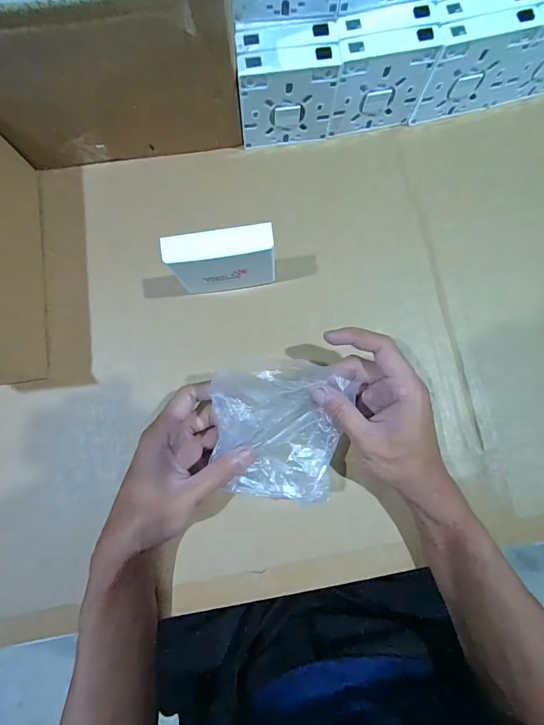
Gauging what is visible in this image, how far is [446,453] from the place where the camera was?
348mm

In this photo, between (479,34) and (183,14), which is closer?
(183,14)

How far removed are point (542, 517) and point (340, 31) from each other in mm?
459

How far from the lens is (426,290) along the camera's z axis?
37.2 centimetres

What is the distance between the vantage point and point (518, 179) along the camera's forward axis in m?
0.367

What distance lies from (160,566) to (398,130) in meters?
0.484

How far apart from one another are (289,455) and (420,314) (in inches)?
7.65

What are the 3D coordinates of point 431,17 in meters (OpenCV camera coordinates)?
(0.132, -0.287, 0.308)

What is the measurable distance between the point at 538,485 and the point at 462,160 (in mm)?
325

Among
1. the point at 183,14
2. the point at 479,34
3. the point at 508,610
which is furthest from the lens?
the point at 479,34

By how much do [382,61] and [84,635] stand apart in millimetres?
512

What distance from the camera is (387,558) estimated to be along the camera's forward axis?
336mm

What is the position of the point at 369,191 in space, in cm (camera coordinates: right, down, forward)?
(10.1, -17.7, 38.6)

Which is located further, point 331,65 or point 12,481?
point 12,481

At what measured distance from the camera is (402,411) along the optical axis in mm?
278

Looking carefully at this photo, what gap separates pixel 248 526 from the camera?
34.1cm

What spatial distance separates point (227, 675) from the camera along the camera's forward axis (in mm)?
377

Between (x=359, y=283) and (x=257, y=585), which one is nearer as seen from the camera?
(x=257, y=585)

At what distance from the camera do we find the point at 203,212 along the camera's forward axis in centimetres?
37.6

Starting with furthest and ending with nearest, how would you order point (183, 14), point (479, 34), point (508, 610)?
point (479, 34)
point (508, 610)
point (183, 14)

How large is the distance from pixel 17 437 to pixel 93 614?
0.582 ft

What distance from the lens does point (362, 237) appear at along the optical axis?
38.5cm

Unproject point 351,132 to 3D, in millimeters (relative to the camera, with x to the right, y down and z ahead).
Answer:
(83, -239, 386)
